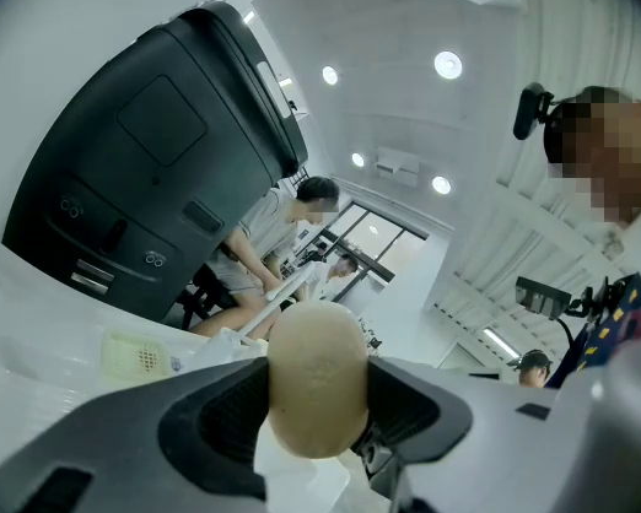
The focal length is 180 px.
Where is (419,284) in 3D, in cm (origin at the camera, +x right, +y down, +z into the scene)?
(256.6, 69.5, 444.1)

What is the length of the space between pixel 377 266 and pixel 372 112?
14.149ft

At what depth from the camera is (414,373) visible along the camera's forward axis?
2.54 inches

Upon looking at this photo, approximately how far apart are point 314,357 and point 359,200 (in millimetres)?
7234

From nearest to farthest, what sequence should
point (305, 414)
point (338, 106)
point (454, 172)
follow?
point (305, 414) → point (454, 172) → point (338, 106)

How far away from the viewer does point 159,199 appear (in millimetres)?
316

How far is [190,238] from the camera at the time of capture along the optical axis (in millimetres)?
424

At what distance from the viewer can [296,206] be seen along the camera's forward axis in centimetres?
102.7

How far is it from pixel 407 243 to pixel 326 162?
413.8cm

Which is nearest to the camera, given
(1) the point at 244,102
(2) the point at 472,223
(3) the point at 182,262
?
(1) the point at 244,102

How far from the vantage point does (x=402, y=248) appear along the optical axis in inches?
221.82

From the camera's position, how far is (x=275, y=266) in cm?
118.6

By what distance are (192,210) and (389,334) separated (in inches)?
180.25

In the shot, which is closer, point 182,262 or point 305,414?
point 305,414

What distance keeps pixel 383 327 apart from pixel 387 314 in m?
0.33

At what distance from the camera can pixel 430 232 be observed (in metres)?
5.04

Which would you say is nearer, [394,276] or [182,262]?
[182,262]

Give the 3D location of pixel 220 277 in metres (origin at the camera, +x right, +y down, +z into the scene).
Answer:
(-0.487, 0.100, 0.832)

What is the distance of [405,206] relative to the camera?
5374 millimetres

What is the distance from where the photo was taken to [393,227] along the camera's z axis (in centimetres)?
609.5

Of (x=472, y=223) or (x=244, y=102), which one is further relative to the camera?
(x=472, y=223)

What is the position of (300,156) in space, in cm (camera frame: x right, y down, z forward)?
(-5.2, -26.1, 45.3)

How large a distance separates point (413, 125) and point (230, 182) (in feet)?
15.55
